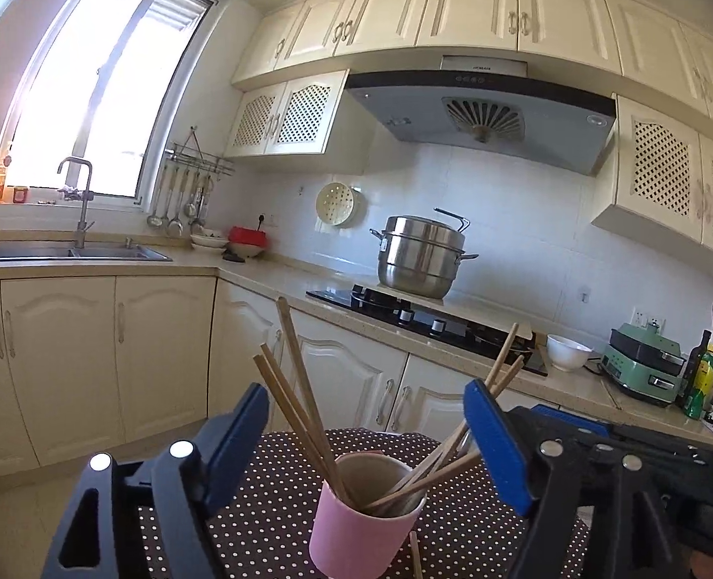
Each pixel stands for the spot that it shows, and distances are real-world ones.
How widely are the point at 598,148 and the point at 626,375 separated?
0.718 metres

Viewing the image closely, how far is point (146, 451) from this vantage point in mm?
901

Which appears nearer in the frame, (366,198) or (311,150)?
(311,150)

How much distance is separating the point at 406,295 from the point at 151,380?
0.971 metres

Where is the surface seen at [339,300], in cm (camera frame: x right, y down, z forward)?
(-5.6, 3.5, 100.1)

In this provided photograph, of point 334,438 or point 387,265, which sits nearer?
point 334,438

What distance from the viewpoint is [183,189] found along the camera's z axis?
1404mm

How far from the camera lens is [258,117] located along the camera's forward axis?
1413mm

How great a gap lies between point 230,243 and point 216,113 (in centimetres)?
76.9

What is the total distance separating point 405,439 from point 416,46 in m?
1.214

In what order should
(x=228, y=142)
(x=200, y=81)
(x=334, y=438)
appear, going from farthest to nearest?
1. (x=228, y=142)
2. (x=200, y=81)
3. (x=334, y=438)

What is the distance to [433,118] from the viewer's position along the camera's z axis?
41.22 inches

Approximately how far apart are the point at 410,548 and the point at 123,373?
105.9 cm

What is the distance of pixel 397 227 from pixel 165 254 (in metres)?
0.960

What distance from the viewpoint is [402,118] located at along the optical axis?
1.121 metres

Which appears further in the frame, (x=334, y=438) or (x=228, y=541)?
(x=334, y=438)

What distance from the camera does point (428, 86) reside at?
79.3 centimetres

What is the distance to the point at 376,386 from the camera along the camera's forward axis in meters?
0.804

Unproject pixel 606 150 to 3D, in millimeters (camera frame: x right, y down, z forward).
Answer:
(861, -502, 730)

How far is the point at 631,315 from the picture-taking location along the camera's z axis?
34.09 inches

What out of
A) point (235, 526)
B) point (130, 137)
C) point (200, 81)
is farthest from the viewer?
point (200, 81)

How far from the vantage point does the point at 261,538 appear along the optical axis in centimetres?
21.2

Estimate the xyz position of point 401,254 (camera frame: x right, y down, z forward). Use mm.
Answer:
(141, -114, 977)
